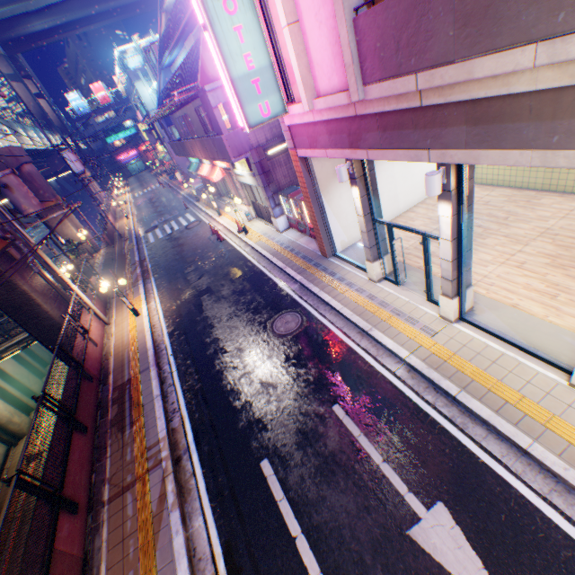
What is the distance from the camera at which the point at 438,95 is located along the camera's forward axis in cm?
473

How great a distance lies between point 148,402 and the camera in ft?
30.0

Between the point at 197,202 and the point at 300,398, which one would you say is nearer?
the point at 300,398

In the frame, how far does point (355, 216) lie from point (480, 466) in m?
9.24

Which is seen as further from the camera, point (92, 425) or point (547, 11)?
point (92, 425)

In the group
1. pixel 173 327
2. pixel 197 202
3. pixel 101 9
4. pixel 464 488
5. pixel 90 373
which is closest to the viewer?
pixel 464 488

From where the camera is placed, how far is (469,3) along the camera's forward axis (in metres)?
3.71

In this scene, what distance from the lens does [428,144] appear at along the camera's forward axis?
18.0ft

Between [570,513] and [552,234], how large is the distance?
793cm

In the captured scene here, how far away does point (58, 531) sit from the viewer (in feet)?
19.5

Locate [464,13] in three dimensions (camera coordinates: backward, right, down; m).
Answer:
(-3.81, 2.34, -3.63)

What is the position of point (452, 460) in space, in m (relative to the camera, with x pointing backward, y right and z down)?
(-5.53, 3.17, 3.33)

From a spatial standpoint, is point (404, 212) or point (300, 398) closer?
point (300, 398)

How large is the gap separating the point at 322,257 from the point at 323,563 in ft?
31.8

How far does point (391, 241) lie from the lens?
8.55m

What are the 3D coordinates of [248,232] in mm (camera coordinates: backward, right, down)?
(-17406, -2366, -3345)

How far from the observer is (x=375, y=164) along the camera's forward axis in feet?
37.8

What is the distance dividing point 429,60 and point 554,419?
21.8 feet

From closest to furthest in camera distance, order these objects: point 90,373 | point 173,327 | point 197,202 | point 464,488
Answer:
point 464,488
point 90,373
point 173,327
point 197,202

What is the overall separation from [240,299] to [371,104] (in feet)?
28.4

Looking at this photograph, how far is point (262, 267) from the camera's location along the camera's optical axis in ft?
46.0

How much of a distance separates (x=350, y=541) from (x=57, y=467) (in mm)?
7018

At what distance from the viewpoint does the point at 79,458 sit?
299 inches
